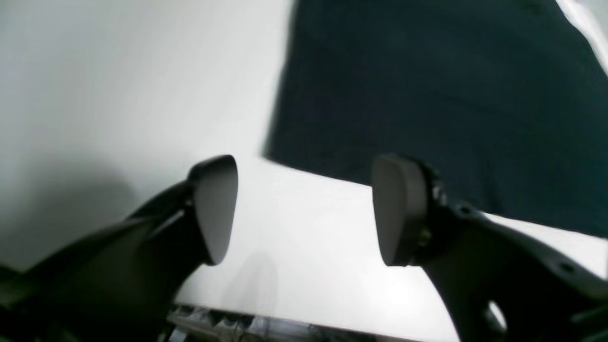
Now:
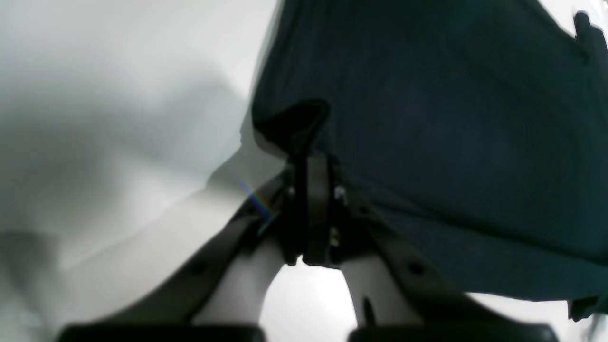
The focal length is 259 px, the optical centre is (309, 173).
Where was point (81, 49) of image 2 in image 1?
[176, 33]
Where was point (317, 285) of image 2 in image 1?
[357, 197]
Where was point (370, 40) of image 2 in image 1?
[370, 20]
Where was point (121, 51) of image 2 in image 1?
[201, 33]
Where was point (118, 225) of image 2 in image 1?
[196, 139]
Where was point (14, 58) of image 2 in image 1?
[135, 38]
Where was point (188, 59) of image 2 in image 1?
[243, 37]
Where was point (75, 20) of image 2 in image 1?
[173, 18]
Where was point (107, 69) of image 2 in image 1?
[192, 43]
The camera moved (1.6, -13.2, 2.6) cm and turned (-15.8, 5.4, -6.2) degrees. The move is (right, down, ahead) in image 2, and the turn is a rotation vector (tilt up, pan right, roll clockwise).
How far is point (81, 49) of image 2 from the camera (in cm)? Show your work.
Same point in image 1: (176, 33)
Lens distortion: small
Corrected for the turn = (176, 33) rotated by (15.8, -5.4, 6.2) degrees = (131, -114)
Shift in y = -114 − 49 = -163 px
Pixels from centre = -114 − 173 = -287 px
Depth = (focal length × move down − pixels from centre × move ahead) / shift = (259 × (-13.2) − (-287) × 2.6) / (-163) = (-3418.8 − (-746.2)) / (-163) = -2672.6 / (-163) = 16.4 cm
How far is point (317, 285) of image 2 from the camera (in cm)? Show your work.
Same point in image 1: (357, 197)
Lens distortion: small
Corrected for the turn = (357, 197) rotated by (15.8, -5.4, 6.2) degrees = (333, 129)
Shift in y = 129 − 285 = -156 px
Pixels from centre = 129 − 173 = -44 px
Depth = (focal length × move down − pixels from centre × move ahead) / shift = (259 × (-13.2) − (-44) × 2.6) / (-156) = (-3418.8 − (-114.4)) / (-156) = -3304.4 / (-156) = 21.2 cm
